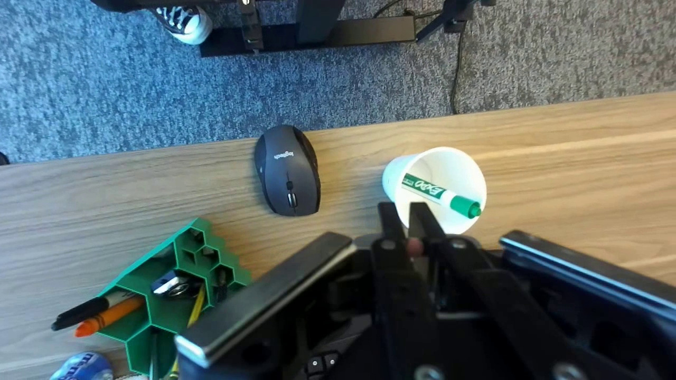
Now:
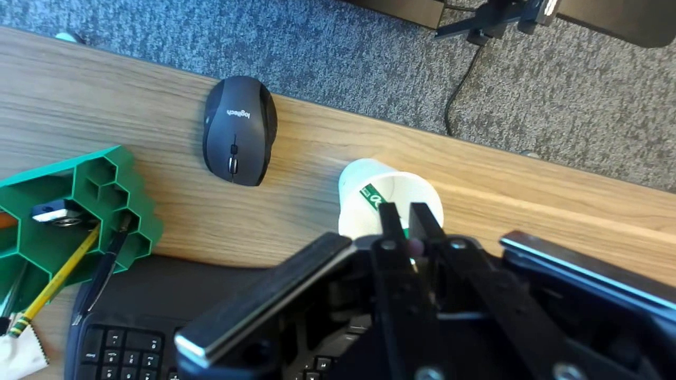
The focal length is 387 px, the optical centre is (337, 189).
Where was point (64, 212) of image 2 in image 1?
[176, 279]
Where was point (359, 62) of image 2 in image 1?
[357, 93]
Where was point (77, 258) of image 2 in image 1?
[196, 316]
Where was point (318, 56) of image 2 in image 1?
[320, 102]
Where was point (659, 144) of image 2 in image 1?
[670, 60]
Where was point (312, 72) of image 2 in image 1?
[320, 117]
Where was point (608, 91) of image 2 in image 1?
[596, 31]
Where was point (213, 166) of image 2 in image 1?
[276, 207]
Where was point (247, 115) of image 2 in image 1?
[291, 154]
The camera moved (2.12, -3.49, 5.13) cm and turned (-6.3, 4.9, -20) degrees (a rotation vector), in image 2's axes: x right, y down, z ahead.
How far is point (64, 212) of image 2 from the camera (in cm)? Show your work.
In image 1: (176, 279)
Lens distortion: small
Without the rotation = (176, 279) rotated by (6.3, -4.9, 20) degrees = (124, 171)
Disparity in x = 124 − 64 = 60 px
Pixels from centre = 124 − 337 = -213 px
Depth = (focal length × move right − pixels from centre × move ahead) / disparity = (387 × 2.12 − (-213) × 5.13) / 60 = (820.44 − (-1092.69)) / 60 = 1913.13 / 60 = 31.9 cm
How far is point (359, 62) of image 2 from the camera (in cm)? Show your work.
In image 1: (357, 93)
Lens distortion: small
Without the rotation = (357, 93) rotated by (6.3, -4.9, 20) degrees = (365, 55)
Disparity in y = 55 − 62 = -7 px, too small to triangulate
Depth ≈ 108.7 cm
